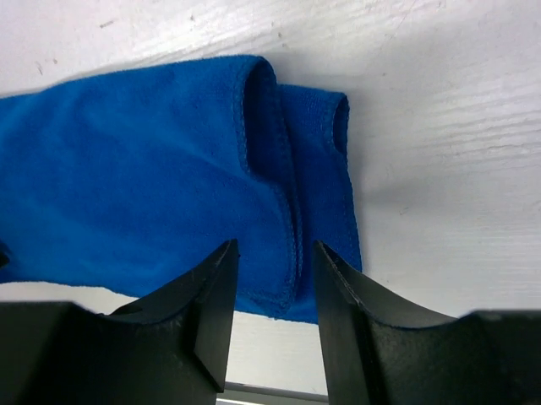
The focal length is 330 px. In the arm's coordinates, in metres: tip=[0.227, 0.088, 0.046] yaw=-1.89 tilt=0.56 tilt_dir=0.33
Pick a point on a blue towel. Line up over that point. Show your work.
Blue towel: at (133, 169)
Going straight down, the gripper lands at: (288, 227)
Gap right in the picture ≈ -0.095 m
Gap up in the picture ≈ 0.019 m
Picture right, in the arm's axes = (cos(yaw), sin(yaw)) = (cos(-1.89), sin(-1.89)) = (-0.314, -0.949)
Picture up, in the arm's axes = (-sin(yaw), cos(yaw)) = (0.949, -0.314)
Move = gap right × picture right + gap up × picture up = -0.095 × (-0.314, -0.949) + 0.019 × (0.949, -0.314) = (0.048, 0.084) m
Target = tip + move = (0.227, 0.088) + (0.048, 0.084) = (0.275, 0.172) m
Distance to move = √(0.048² + 0.084²) = 0.097 m
Lined up to begin with (within 0.02 m)? 0.097 ≥ 0.02, so no
